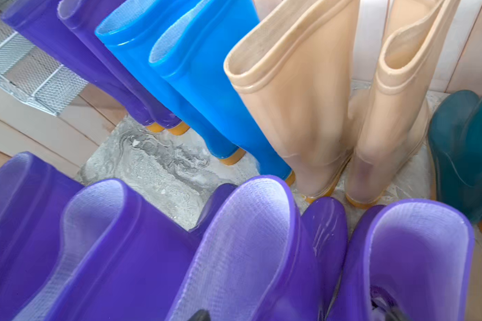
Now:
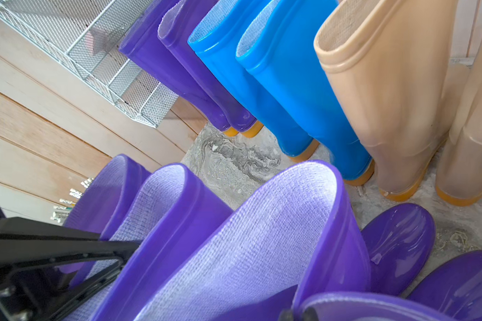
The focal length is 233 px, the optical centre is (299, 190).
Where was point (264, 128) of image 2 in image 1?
[191, 129]
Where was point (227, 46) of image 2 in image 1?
[143, 44]
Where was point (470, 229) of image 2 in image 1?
hidden
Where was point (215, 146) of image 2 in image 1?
[136, 141]
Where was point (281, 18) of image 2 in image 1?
[198, 31]
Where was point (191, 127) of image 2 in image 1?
[107, 117]
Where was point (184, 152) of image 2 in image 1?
[96, 145]
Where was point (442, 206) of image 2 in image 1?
[351, 207]
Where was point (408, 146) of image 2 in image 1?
[321, 158]
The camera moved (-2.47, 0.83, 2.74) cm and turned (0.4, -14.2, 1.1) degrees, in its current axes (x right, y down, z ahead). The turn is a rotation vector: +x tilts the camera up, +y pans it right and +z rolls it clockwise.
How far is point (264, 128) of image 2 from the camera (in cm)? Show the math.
Match in image 1: (191, 129)
Lens distortion: small, but non-square pixels can throw off triangulation
Estimated depth ≈ 59.1 cm
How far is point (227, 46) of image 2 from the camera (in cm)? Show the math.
Match in image 1: (143, 44)
Lens distortion: small, but non-square pixels can throw off triangulation
Estimated depth ≈ 27.4 cm
